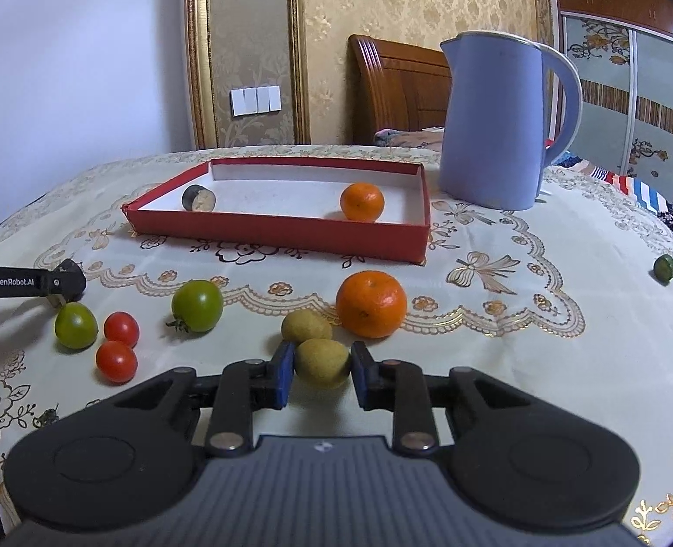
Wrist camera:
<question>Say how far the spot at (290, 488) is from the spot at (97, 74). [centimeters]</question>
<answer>I'd say 118.8 centimeters.</answer>
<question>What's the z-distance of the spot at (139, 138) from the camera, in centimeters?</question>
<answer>Somewhere near 87.4 centimeters.</answer>
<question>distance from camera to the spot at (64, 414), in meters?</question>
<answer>0.131 meters.</answer>
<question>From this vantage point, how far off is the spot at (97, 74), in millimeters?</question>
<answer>It's 680 millimeters away.</answer>
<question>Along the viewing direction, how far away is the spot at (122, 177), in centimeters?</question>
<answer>I'd say 55.6 centimeters.</answer>
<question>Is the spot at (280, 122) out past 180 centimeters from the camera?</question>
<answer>no</answer>
